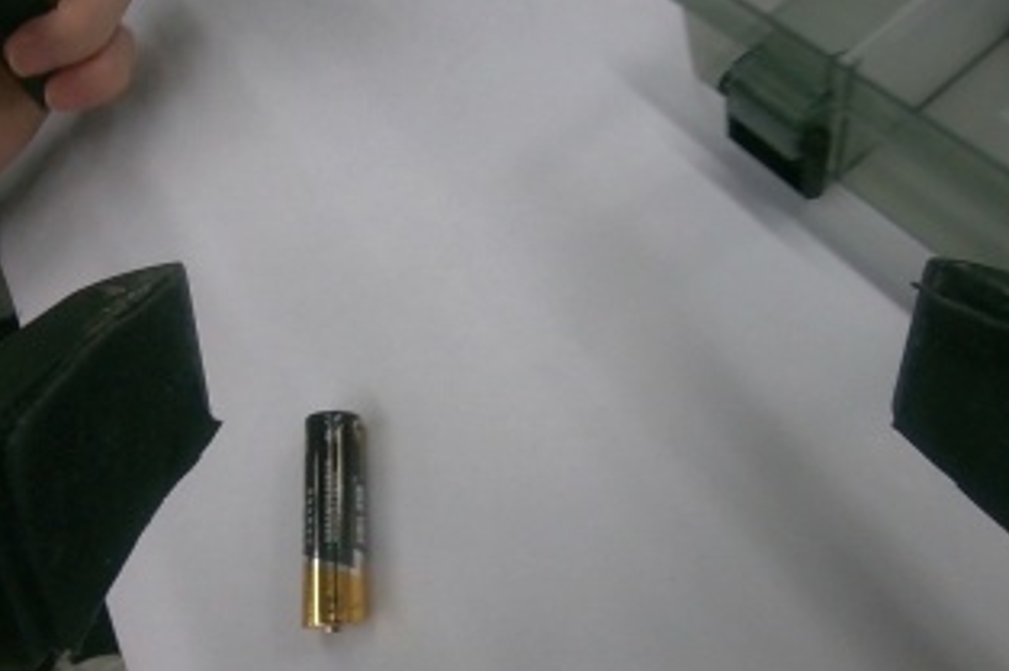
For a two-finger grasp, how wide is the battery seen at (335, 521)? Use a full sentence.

Width-wise, the battery seen at (335, 521) comes in at 1.4 cm.

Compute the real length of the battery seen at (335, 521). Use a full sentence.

The longest visible dimension of the battery seen at (335, 521) is 4.9 cm.

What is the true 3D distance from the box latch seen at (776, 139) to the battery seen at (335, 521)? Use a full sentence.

The battery seen at (335, 521) lies at a distance from the box latch seen at (776, 139) of about 12.9 cm.

